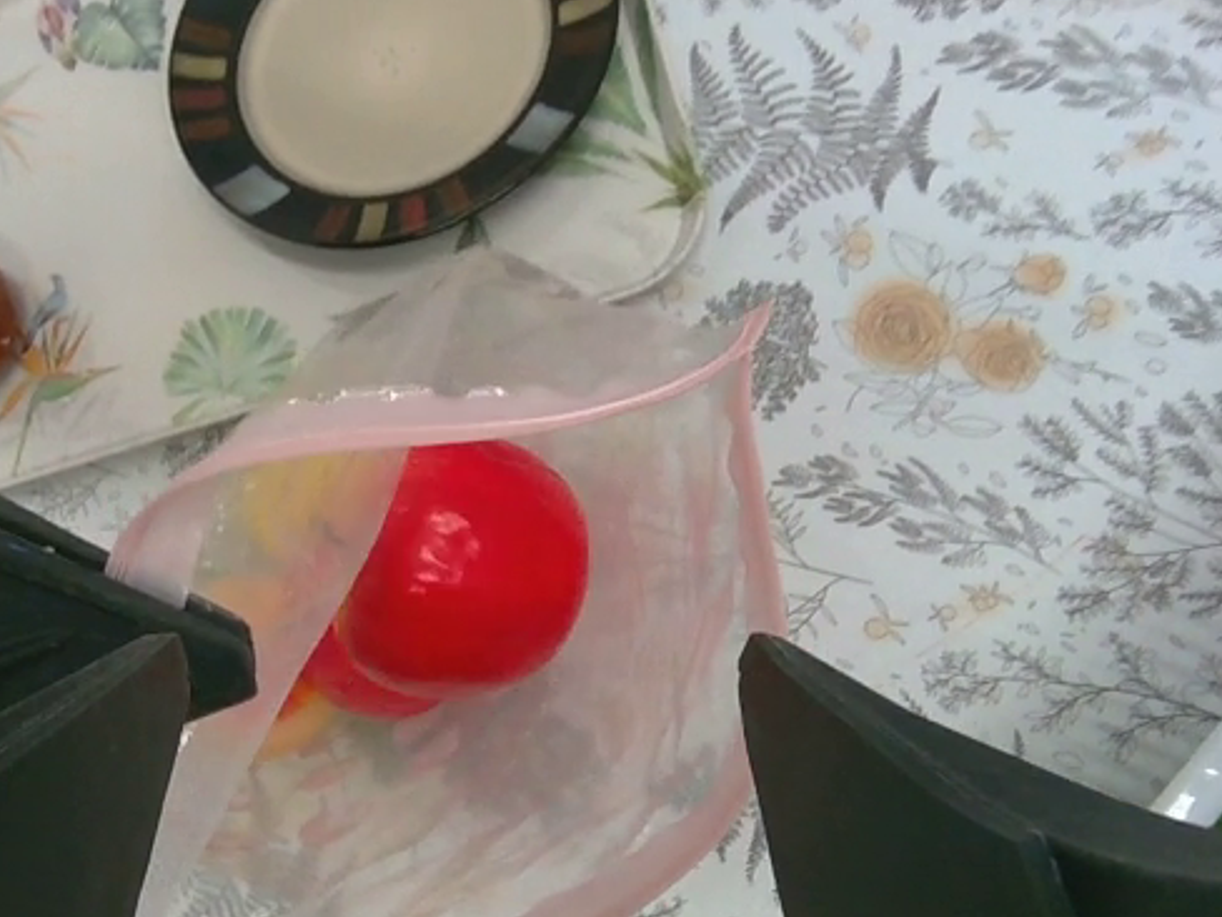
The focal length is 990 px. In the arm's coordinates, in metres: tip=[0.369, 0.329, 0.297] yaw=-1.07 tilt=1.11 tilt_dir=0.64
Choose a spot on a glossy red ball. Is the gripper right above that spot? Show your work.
Glossy red ball: at (464, 567)
Where the gripper would land: (638, 715)
Offset right in the image ≈ -0.034 m
Offset up in the image ≈ 0.037 m
Image right, in the arm's axes = (cos(yaw), sin(yaw)) = (cos(-1.07), sin(-1.07)) = (0.480, -0.877)
Image up, in the arm's axes = (-sin(yaw), cos(yaw)) = (0.877, 0.480)
Move = offset right × image right + offset up × image up = -0.034 × (0.480, -0.877) + 0.037 × (0.877, 0.480) = (0.016, 0.048) m
Goal = tip + move = (0.369, 0.329) + (0.016, 0.048) = (0.385, 0.377) m
Length of the move = √(0.016² + 0.048²) = 0.051 m
Lined up (within 0.02 m)? 0.051 ≥ 0.02, so no
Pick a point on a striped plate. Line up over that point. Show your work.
Striped plate: at (394, 58)
Where the gripper would land: (638, 715)
Offset right in the image ≈ -0.106 m
Offset up in the image ≈ 0.315 m
Image right, in the arm's axes = (cos(yaw), sin(yaw)) = (cos(-1.07), sin(-1.07)) = (0.480, -0.877)
Image up, in the arm's axes = (-sin(yaw), cos(yaw)) = (0.877, 0.480)
Move = offset right × image right + offset up × image up = -0.106 × (0.480, -0.877) + 0.315 × (0.877, 0.480) = (0.225, 0.244) m
Goal = tip + move = (0.369, 0.329) + (0.225, 0.244) = (0.594, 0.573) m
Length of the move = √(0.225² + 0.244²) = 0.332 m
Lined up already (within 0.02 m)? 0.332 ≥ 0.02, so no
